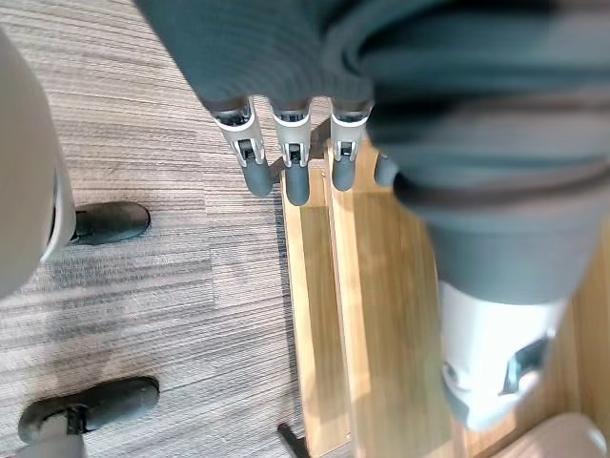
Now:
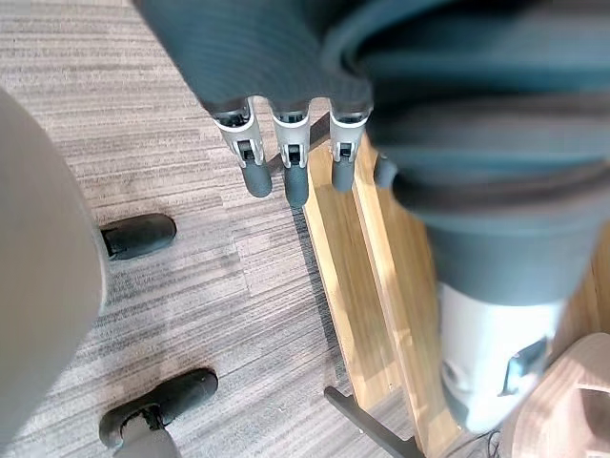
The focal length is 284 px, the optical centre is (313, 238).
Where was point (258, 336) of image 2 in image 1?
[215, 353]
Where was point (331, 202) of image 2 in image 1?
[315, 225]
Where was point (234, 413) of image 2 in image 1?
[172, 434]
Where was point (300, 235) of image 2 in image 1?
[281, 253]
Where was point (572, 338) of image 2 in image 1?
[543, 414]
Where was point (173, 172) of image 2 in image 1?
[161, 168]
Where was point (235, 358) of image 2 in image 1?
[185, 373]
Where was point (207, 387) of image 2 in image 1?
[145, 399]
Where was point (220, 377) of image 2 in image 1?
[164, 391]
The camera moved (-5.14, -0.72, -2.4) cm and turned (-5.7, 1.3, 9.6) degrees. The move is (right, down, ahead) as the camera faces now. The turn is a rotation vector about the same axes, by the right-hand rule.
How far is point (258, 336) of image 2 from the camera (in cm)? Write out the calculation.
Same point in image 1: (215, 353)
Lens distortion: small
With the camera's turn undone = (215, 353) rotated by (5.7, -1.3, -9.6) degrees = (229, 337)
Disparity in x = 229 - 258 = -29 px
Pixels from centre = 229 - 313 = -84 px
Depth = (focal length * move right - pixels from centre * move ahead) / disparity = (284 * (-5.14) - (-84) * (-2.4)) / (-29) = (-1459.76 - 201.6) / (-29) = -1661.36 / (-29) = 57.3 cm
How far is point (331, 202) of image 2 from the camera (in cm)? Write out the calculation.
Same point in image 1: (315, 225)
Lens distortion: small
With the camera's turn undone = (315, 225) rotated by (5.7, -1.3, -9.6) degrees = (304, 197)
Disparity in x = 304 - 331 = -27 px
Pixels from centre = 304 - 313 = -9 px
Depth = (focal length * move right - pixels from centre * move ahead) / disparity = (284 * (-5.14) - (-9) * (-2.4)) / (-27) = (-1459.76 - 21.6) / (-27) = -1481.36 / (-27) = 54.9 cm
